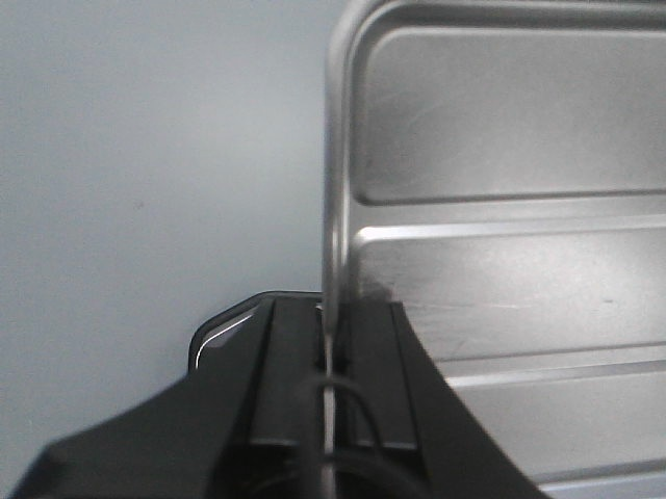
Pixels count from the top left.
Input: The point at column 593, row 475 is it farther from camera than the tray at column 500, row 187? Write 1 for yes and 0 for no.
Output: 1
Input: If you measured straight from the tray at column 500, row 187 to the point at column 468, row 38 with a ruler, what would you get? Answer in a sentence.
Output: I get 0.038 m.
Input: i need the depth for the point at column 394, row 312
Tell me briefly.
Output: Estimated at 0.110 m.
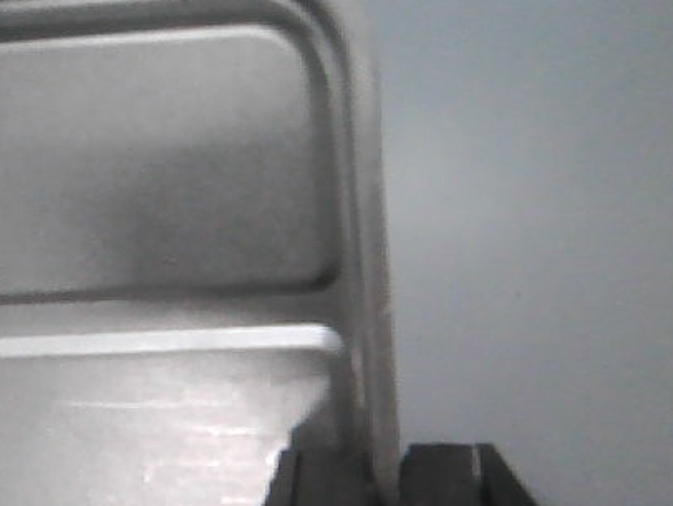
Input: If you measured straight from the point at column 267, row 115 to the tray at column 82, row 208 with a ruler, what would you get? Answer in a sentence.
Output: I get 0.038 m.
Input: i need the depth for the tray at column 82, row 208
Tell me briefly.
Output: Estimated at 0.135 m.
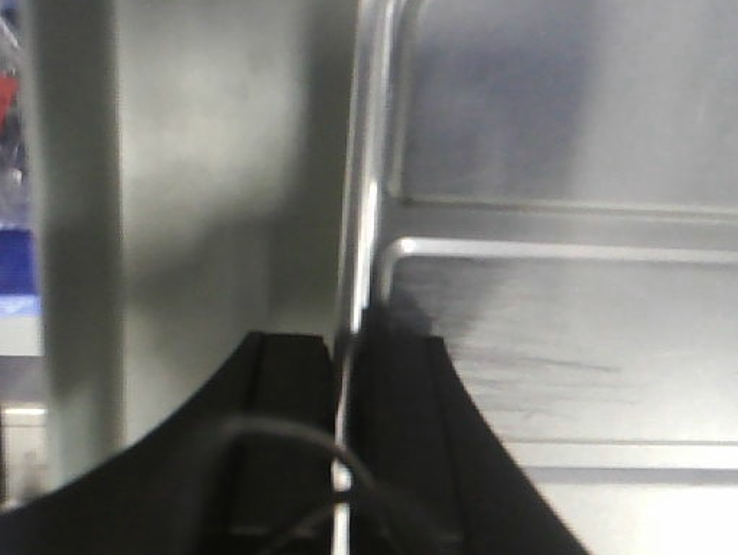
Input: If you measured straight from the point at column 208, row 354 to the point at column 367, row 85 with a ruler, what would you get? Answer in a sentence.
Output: I get 0.061 m.
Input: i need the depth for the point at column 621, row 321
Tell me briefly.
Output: Estimated at 0.138 m.
